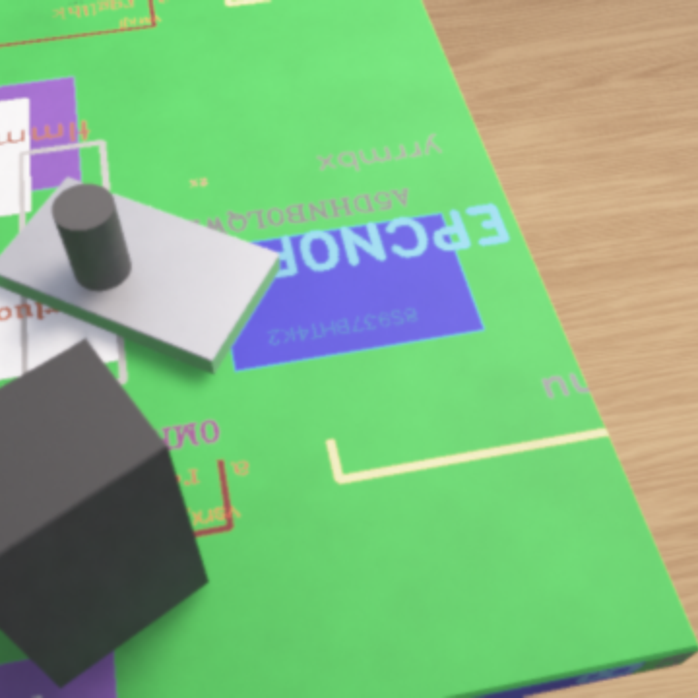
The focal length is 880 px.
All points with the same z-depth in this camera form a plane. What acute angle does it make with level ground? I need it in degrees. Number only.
34
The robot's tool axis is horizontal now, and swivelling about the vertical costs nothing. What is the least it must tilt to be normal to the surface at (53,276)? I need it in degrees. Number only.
90
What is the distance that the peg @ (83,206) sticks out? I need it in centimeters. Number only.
5.1
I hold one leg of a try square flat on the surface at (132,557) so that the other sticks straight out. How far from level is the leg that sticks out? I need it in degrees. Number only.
0
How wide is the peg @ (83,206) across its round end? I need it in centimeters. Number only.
3.3
